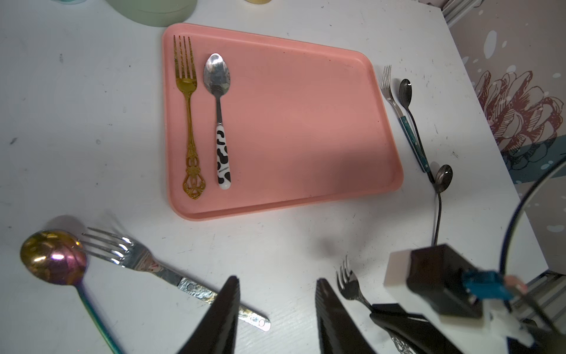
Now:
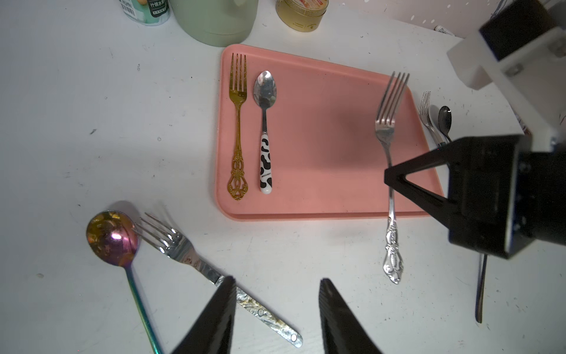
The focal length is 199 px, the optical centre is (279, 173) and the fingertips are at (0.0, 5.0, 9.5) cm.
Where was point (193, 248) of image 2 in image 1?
[151, 254]
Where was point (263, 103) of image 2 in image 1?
[215, 91]
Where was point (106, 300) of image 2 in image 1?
[58, 320]
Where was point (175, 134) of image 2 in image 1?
[117, 134]
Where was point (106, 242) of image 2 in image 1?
[46, 264]
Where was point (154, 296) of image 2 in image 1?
[112, 309]
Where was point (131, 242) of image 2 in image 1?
[78, 259]
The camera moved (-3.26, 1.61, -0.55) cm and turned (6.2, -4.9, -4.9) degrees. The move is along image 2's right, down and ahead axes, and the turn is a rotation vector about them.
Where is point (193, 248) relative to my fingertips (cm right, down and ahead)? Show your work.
Same point in image 1: (151, 254)
Lens distortion: small
With the camera's turn undone = (151, 254) rotated by (-6.2, 4.9, 4.9) degrees = (161, 265)
Parallax in x = 161 - 193 = -32 px
Pixels from centre = 161 - 279 = -118 px
Depth = (focal length · move right - pixels from centre · move ahead) / parallax = (199 · (-3.26) - (-118) · (-0.55)) / (-32) = (-648.74 - 64.9) / (-32) = -713.64 / (-32) = 22.3 cm
Right of the camera ≈ -9.7 cm
Down from the camera ≈ 8.0 cm
Offset = (right, down, depth) - fingertips = (-9.7, 8.0, 22.3) - (0.0, 5.0, 9.5) = (-9.7, 3.0, 12.8) cm
If I closed now, would that point be between the fingertips? no
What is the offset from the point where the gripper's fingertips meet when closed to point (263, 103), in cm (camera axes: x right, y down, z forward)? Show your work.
Same point in image 1: (215, 91)
Lens distortion: small
With the camera's turn undone = (215, 91) rotated by (-6.2, 4.9, 4.9) degrees = (241, 113)
Parallax in x = 241 - 263 = -22 px
Pixels from centre = 241 - 279 = -38 px
Depth = (focal length · move right - pixels from centre · move ahead) / parallax = (199 · (-3.26) - (-38) · (-0.55)) / (-22) = (-648.74 - 20.9) / (-22) = -669.64 / (-22) = 30.4 cm
Right of the camera ≈ -2.6 cm
Down from the camera ≈ -10.0 cm
Offset = (right, down, depth) - fingertips = (-2.6, -10.0, 30.4) - (0.0, 5.0, 9.5) = (-2.6, -15.0, 20.9) cm
If I closed now, would that point be between the fingertips? no
